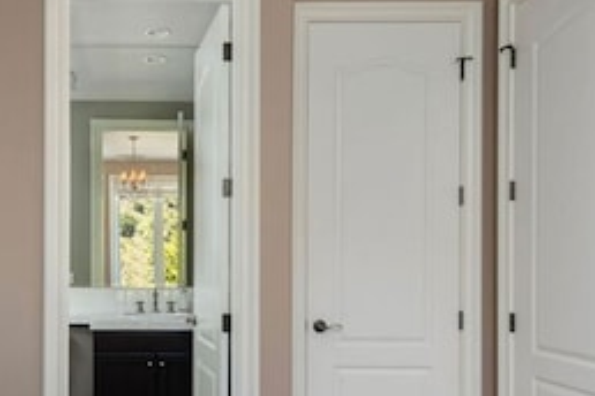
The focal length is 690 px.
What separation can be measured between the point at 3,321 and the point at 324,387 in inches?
63.8

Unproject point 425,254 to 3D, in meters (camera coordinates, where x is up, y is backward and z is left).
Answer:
(-0.29, -3.65, -0.59)

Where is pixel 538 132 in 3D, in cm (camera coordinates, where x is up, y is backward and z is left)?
(26, -337, -99)

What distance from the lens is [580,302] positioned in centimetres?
305

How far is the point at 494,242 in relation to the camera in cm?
366

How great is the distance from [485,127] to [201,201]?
1429 millimetres

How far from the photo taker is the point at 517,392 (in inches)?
136

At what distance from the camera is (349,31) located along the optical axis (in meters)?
3.69

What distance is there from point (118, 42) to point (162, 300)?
180cm

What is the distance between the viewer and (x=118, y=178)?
15.8ft

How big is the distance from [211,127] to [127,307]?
6.15 ft

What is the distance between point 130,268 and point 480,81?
250 cm

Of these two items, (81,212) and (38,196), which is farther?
(81,212)

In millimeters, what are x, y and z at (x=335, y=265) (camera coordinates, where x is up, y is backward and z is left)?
(-348, -3558, -163)

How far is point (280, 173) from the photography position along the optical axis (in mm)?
3045

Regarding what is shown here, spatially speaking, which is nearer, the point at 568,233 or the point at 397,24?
the point at 568,233

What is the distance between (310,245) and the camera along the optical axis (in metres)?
3.54

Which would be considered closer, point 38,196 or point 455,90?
point 38,196

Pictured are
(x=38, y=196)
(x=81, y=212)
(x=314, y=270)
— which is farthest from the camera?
(x=81, y=212)

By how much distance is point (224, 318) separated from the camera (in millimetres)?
3043

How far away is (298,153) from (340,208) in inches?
13.5

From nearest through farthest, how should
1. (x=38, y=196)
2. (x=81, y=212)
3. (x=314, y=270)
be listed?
(x=38, y=196), (x=314, y=270), (x=81, y=212)

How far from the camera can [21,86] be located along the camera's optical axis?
2.86 metres
